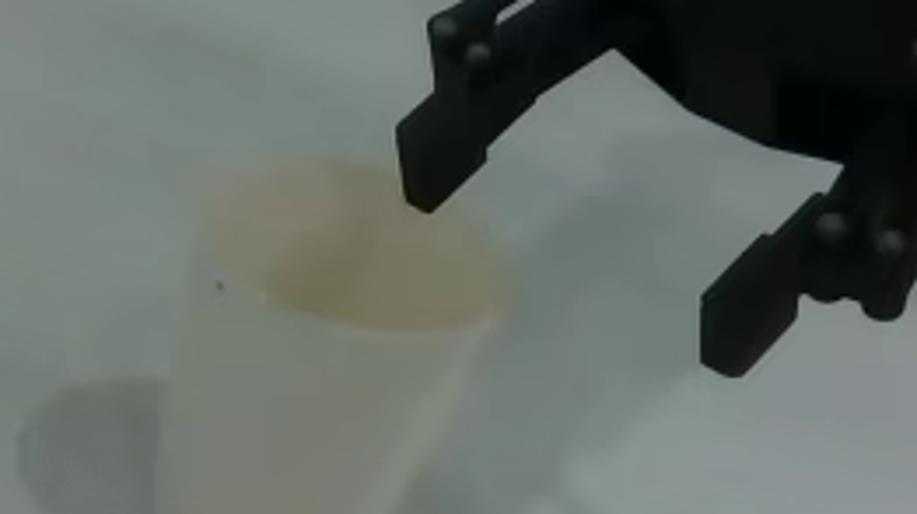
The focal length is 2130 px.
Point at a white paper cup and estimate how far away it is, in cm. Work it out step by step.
Position in the image: (285, 435)
Edge pixels: (182, 320), (437, 443)
Span in the image = √((437 − 182)² + (443 − 320)²) = 283 px
Physical span ≈ 6.1 cm
Distance from the camera = focal length × physical span / span in the image = 2130 × 6.1 / 283 = 45.9 cm
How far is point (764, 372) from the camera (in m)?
0.608
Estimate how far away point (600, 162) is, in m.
0.689
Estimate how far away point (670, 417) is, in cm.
57.4
